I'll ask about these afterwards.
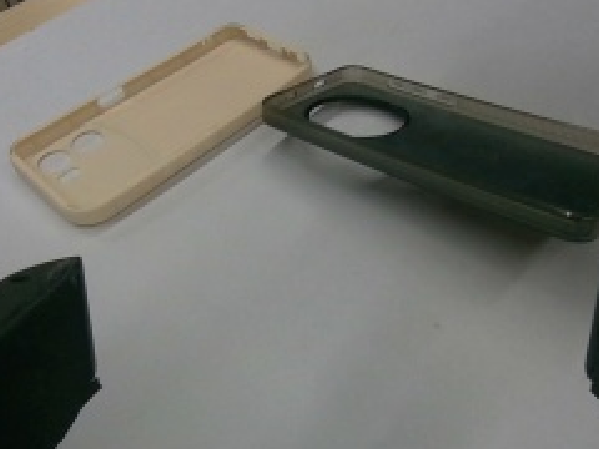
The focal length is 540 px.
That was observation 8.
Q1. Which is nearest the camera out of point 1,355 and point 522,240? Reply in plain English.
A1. Between point 1,355 and point 522,240, the one closer to the camera is point 1,355.

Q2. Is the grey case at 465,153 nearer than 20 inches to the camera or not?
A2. yes

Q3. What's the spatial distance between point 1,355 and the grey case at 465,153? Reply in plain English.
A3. The vector from point 1,355 to the grey case at 465,153 has a length of 8.6 inches.

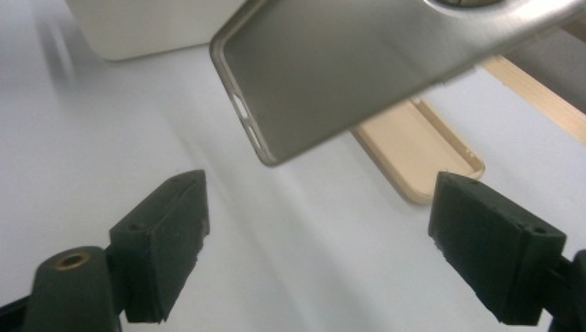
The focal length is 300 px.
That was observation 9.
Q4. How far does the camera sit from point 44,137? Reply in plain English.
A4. The depth of point 44,137 is 8.6 inches.

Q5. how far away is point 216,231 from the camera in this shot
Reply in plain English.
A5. Point 216,231 appears at a camera distance of 7.8 inches.

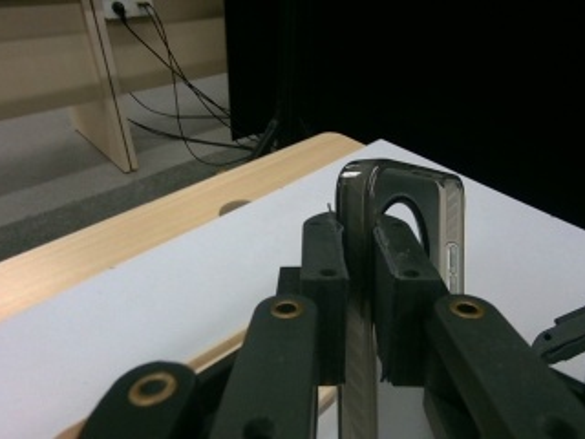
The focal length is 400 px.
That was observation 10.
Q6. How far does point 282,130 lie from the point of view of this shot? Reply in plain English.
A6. The camera is separated from point 282,130 by 59.9 inches.

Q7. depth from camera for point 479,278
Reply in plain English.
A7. In camera coordinates, point 479,278 has a depth of 14.2 inches.

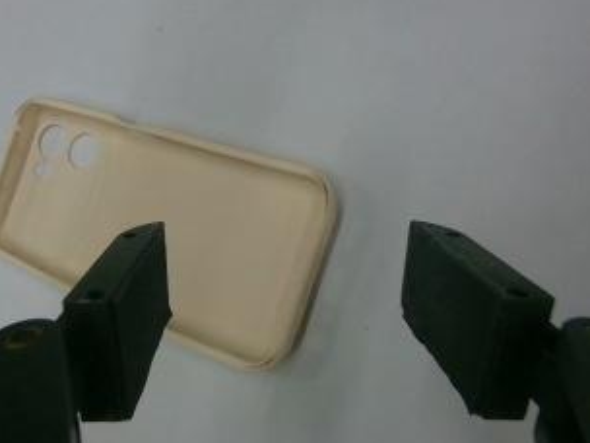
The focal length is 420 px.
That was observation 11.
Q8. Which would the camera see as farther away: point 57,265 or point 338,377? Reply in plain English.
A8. Comparing point 57,265 with point 338,377, the object at greater depth is point 57,265.

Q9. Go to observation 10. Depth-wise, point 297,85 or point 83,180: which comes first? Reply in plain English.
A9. Weighing point 297,85 against point 83,180 for camera distance, the nearer is point 297,85.

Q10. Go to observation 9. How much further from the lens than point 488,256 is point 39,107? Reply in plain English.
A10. Behind point 488,256, at a greater camera distance, sits point 39,107, by 6.3 inches.

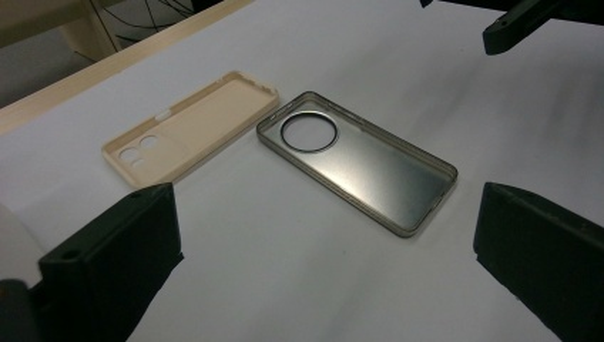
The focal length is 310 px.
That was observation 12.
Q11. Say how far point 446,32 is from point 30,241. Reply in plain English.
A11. In the real scene, point 446,32 and point 30,241 are separated by 19.7 inches, point to point.

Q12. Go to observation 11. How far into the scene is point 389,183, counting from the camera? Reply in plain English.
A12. Relative to the camera, point 389,183 sits at a depth of 6.4 inches.

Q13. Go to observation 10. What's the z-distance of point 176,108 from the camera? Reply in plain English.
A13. From where the picture was taken, point 176,108 is about 88.6 inches away.

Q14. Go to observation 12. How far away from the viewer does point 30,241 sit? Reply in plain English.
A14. The distance between the camera and point 30,241 comes out to 8.8 inches.

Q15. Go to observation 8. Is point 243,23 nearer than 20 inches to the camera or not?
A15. yes

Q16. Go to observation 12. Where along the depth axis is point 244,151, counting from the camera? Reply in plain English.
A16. From where the picture was taken, point 244,151 is about 11.2 inches away.

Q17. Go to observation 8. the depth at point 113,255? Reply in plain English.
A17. The distance from the camera to point 113,255 is 9.7 inches.

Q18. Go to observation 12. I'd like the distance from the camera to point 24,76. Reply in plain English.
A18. The distance between the camera and point 24,76 comes out to 68.5 inches.

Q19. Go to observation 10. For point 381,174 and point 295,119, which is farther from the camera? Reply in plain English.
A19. From the camera's viewpoint, the farther of point 381,174 and point 295,119 is point 295,119.

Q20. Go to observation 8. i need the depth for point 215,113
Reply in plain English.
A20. The distance from the camera to point 215,113 is 12.3 inches.

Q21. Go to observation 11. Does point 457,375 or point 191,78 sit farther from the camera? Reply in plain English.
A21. Comparing point 191,78 and point 457,375, the more distant object is point 191,78.

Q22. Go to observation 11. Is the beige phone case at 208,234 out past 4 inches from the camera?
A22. yes

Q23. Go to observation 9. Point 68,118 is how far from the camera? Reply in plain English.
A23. The distance between the lens and point 68,118 is 9.1 inches.

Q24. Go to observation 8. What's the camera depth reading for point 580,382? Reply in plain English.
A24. From where the picture was taken, point 580,382 is about 7.6 inches away.

